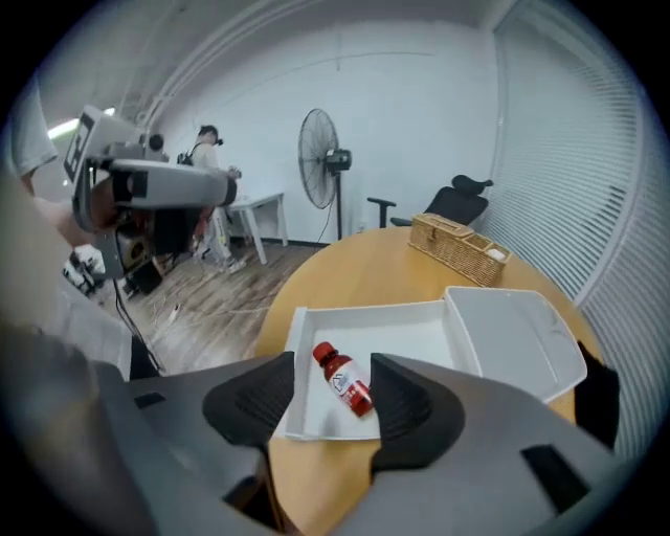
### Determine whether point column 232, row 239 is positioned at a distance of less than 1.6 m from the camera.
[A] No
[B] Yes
[A] No

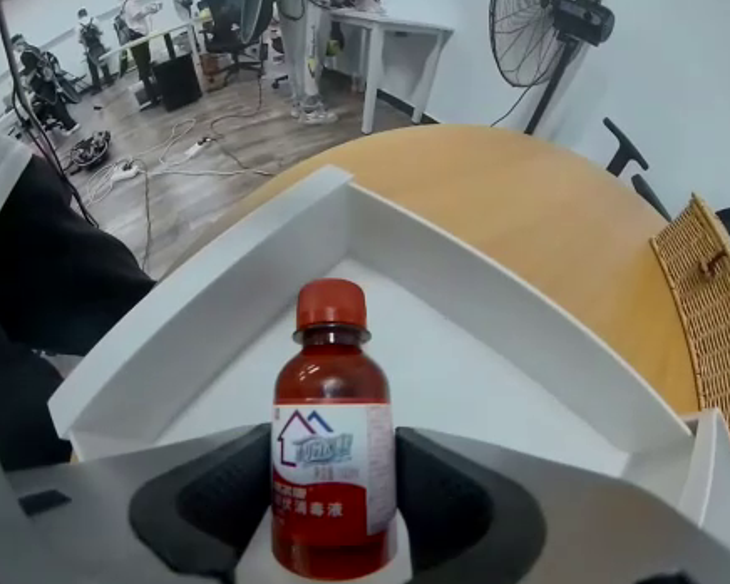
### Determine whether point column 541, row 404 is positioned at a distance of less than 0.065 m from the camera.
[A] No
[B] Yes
[A] No

